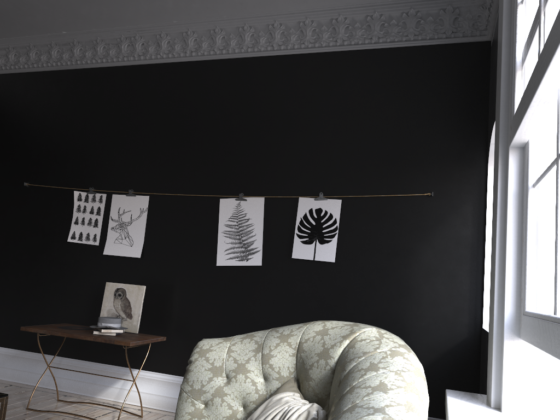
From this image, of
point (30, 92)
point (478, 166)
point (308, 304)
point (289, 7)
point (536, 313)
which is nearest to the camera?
point (536, 313)

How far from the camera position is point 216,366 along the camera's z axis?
2582 millimetres

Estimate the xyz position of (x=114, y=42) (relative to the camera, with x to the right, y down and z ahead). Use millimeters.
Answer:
(-1845, -1971, 5407)

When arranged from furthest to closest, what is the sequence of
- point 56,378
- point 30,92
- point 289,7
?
point 30,92
point 56,378
point 289,7

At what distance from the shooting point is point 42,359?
5128 mm

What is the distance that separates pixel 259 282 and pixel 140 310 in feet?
3.75

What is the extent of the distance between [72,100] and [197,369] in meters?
4.11

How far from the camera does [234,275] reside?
15.1 ft

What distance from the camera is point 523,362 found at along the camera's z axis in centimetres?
175

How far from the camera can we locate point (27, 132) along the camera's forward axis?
567 centimetres

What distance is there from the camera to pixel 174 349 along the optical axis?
4693 mm

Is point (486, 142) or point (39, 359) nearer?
point (486, 142)

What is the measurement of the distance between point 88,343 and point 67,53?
129 inches

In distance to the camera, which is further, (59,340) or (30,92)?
(30,92)

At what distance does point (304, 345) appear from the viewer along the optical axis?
2407 mm

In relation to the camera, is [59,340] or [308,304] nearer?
[308,304]

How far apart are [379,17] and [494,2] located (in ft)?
3.57

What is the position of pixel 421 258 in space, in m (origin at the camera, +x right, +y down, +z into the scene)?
(1.20, 0.33, 4.11)

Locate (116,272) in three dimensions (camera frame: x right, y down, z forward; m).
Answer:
(-1.70, 0.54, 5.03)

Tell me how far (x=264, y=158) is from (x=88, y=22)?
8.32 ft

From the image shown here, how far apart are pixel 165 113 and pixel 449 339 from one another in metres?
3.53

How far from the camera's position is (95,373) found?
490cm

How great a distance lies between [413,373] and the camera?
5.86 ft
